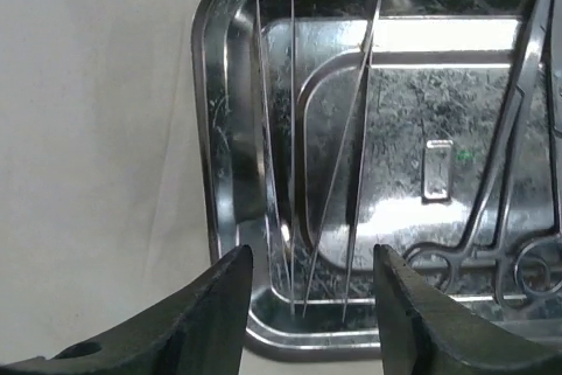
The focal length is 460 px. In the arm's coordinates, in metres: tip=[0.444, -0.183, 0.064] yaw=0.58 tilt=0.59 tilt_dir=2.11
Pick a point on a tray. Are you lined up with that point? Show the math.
Tray: pixel (280, 23)
Going straight down, the gripper lands at: (314, 210)
Error right in the picture: about -0.013 m
Error up in the picture: about 0.074 m
Picture right, in the arm's axes = (cos(yaw), sin(yaw)) = (cos(0.58), sin(0.58)) = (0.836, 0.548)
Picture up, in the arm's axes = (-sin(yaw), cos(yaw)) = (-0.548, 0.836)
Move = error right * picture right + error up * picture up = -0.013 * (0.836, 0.548) + 0.074 * (-0.548, 0.836) = (-0.051, 0.055) m
Goal = tip + move = (0.444, -0.183) + (-0.051, 0.055) = (0.393, -0.128) m
Length of the move = sqrt((-0.051)^2 + 0.055^2) = 0.075 m
Lined up (within 0.02 m)? 0.075 >= 0.02, so no
